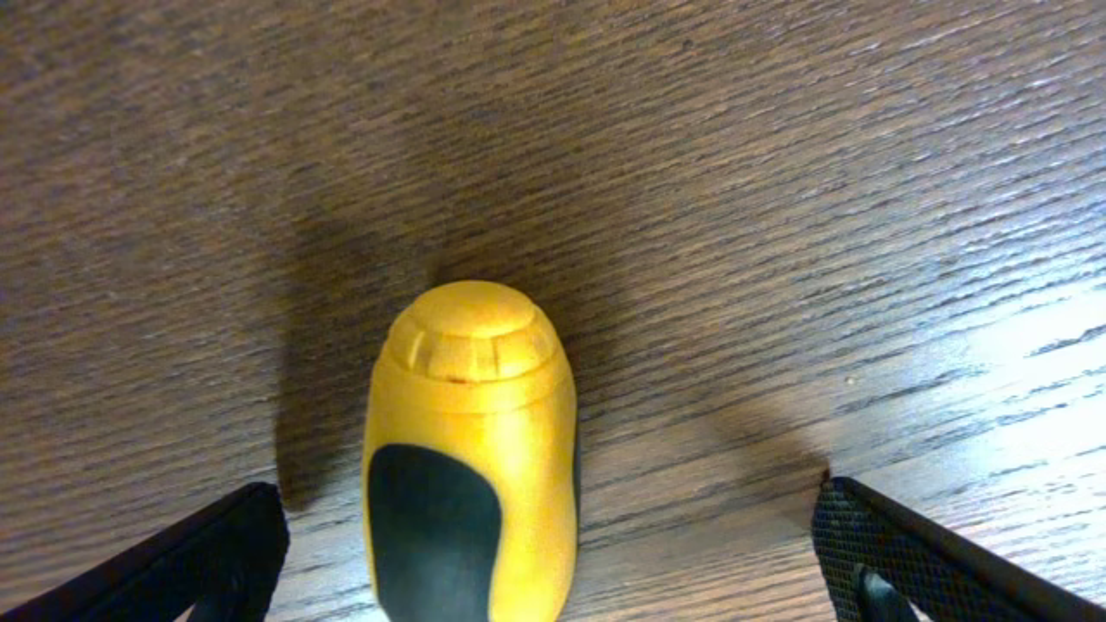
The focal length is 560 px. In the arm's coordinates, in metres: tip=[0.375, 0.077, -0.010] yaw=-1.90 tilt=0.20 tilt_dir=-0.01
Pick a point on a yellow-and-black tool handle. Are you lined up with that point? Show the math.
Yellow-and-black tool handle: at (470, 465)
Spot straight below the gripper: (548, 510)
Error right in the picture ≈ -0.007 m
Error up in the picture ≈ 0.024 m
Picture right, in the arm's axes = (cos(yaw), sin(yaw)) = (cos(-1.90), sin(-1.90)) = (-0.323, -0.946)
Picture up, in the arm's axes = (-sin(yaw), cos(yaw)) = (0.946, -0.323)
Move = error right · picture right + error up · picture up = -0.007 · (-0.323, -0.946) + 0.024 · (0.946, -0.323) = (0.025, -0.001) m
Target = tip + move = (0.375, 0.077) + (0.025, -0.001) = (0.400, 0.076) m
Length of the move = √(0.025² + (-0.001)²) = 0.025 m
Lined up (within 0.02 m)? 0.025 ≥ 0.02, so no
